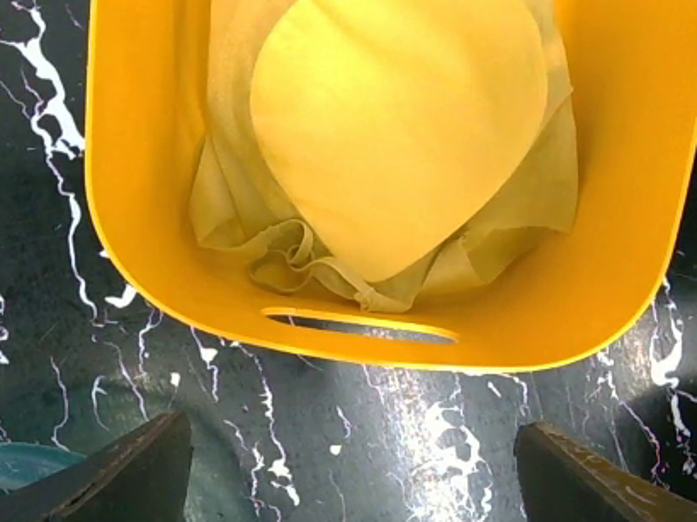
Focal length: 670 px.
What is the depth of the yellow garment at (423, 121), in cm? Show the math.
Actual size ≈ 15.9 cm
Opposite edges: (209, 121), (572, 121)
Apparent size = 572 - 209 = 363 px
Depth = focal length · actual size / apparent size = 670 · 15.9 / 363 = 29.3 cm
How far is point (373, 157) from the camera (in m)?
0.301
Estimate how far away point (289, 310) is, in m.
0.281
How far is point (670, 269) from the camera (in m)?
0.365
